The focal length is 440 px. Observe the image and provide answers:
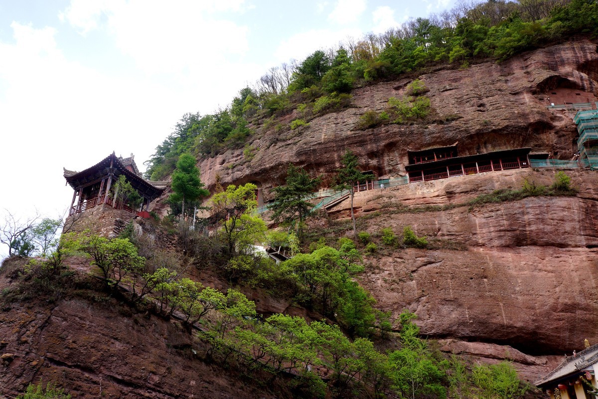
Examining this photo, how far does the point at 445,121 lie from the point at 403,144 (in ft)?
13.3

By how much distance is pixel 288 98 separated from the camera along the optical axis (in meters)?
51.2

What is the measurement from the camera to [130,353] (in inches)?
582

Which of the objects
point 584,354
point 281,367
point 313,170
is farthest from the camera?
point 313,170

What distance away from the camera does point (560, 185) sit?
28828mm

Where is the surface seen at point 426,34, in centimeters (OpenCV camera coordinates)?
(1516, -1953, 5206)

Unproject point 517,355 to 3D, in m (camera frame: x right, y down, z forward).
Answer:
(11.80, 8.44, 23.72)

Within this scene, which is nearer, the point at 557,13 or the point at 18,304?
the point at 18,304

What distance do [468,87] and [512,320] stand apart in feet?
76.1

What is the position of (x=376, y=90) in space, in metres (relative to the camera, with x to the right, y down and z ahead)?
(7.93, -11.07, 44.62)

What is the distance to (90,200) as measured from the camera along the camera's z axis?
2712 cm

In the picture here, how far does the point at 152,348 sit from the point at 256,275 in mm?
7994

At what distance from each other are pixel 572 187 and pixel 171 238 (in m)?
25.4

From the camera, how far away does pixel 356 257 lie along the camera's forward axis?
26.1m

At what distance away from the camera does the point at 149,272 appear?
62.1ft

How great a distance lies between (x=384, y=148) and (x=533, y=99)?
12922 mm

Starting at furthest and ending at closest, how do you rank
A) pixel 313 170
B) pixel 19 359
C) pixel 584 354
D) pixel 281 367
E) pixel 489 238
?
pixel 313 170, pixel 489 238, pixel 584 354, pixel 281 367, pixel 19 359

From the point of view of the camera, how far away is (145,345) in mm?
15398

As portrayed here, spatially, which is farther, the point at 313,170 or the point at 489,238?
the point at 313,170

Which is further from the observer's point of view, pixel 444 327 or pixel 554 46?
pixel 554 46

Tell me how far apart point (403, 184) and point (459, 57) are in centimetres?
1803

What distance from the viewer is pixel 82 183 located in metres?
27.6

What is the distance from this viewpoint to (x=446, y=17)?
6094cm
